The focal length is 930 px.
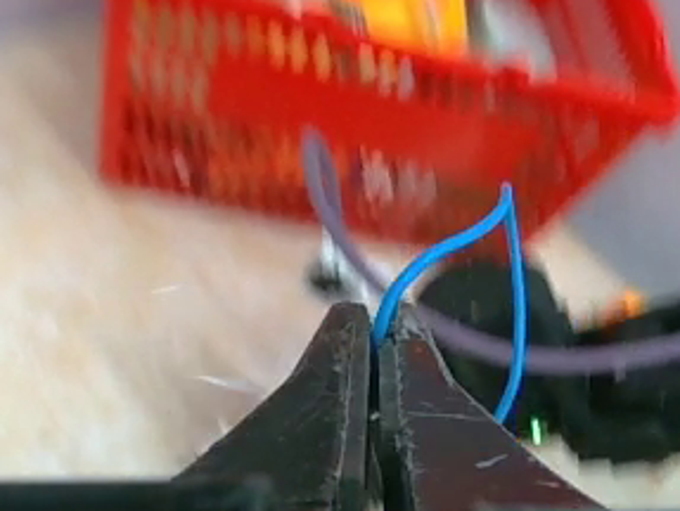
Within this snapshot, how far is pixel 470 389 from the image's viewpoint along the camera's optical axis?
0.486 metres

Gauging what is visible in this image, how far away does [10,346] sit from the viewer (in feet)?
2.127

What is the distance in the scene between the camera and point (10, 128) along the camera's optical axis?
30.50 inches

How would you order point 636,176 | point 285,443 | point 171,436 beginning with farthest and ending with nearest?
point 636,176, point 171,436, point 285,443

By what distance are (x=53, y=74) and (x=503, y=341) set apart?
0.531 metres

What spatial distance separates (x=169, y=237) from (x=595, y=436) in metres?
0.402

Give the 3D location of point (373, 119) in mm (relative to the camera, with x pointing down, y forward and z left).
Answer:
(-103, 693, -25)

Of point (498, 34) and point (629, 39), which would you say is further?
point (498, 34)

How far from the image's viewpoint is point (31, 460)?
1.978ft

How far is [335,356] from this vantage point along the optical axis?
117mm

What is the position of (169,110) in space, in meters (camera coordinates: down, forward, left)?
(-0.110, 0.693, 0.127)

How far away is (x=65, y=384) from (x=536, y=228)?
0.408 meters

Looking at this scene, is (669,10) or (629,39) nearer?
(629,39)

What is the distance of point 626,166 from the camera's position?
92.5cm

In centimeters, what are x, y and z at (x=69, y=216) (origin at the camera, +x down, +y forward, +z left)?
(-3.2, 73.7, 21.2)

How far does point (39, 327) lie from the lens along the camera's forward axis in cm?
66.5

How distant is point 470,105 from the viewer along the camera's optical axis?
676mm

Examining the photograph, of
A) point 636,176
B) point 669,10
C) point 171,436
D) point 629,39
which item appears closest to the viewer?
point 171,436

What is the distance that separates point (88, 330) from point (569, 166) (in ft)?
1.277

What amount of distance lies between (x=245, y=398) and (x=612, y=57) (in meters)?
0.421

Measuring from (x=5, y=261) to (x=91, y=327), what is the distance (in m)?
0.083

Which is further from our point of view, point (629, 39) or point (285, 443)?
point (629, 39)

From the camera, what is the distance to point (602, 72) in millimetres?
797
